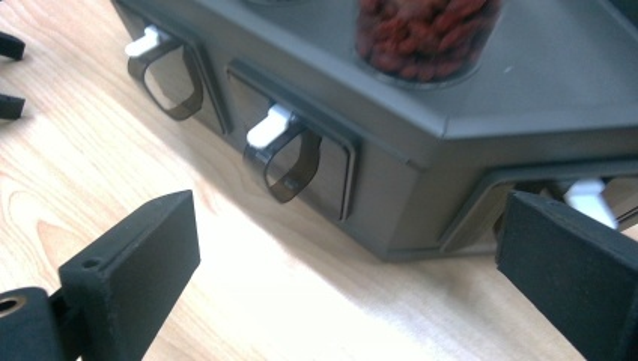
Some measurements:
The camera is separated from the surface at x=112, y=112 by 29.8 cm.
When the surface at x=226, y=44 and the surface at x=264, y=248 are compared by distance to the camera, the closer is the surface at x=226, y=44.
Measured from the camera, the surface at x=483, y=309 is 20.2 cm away.
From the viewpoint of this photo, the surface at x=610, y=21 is 16.5 cm away.
